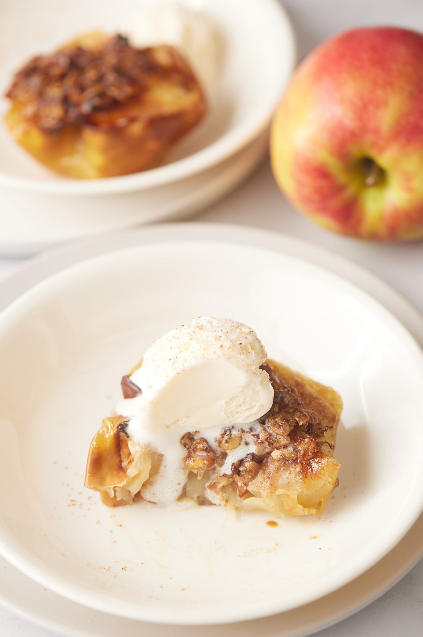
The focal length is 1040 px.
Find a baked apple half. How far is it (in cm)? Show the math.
Pixel: (104, 106)
Opposite edges: (5, 117), (203, 96)
Size in the image = sqrt((203 - 5)^2 + (117 - 96)^2) = 199 px
True size: about 7.9 cm
Distance = focal length * true size / size in the image = 1040 * 7.9 / 199 = 41.3 cm
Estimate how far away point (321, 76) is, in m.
0.375
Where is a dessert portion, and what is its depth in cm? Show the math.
Pixel: (217, 428)
Opposite edges: (102, 422), (335, 434)
Size in the image = sqrt((335 - 102)^2 + (434 - 422)^2) = 233 px
True size: about 7.0 cm
Distance = focal length * true size / size in the image = 1040 * 7.0 / 233 = 31.2 cm
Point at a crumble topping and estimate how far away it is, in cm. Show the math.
Pixel: (91, 80)
Opposite edges: (9, 98), (181, 58)
Size in the image = sqrt((181 - 9)^2 + (98 - 58)^2) = 177 px
True size: about 7.1 cm
Distance = focal length * true size / size in the image = 1040 * 7.1 / 177 = 41.7 cm
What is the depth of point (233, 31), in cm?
47.4
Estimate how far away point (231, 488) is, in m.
0.316
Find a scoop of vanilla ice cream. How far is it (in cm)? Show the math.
Pixel: (201, 378)
Opposite edges: (117, 407), (265, 359)
Size in the image = sqrt((265 - 117)^2 + (407 - 359)^2) = 156 px
True size: about 4.6 cm
Distance = focal length * true size / size in the image = 1040 * 4.6 / 156 = 30.7 cm
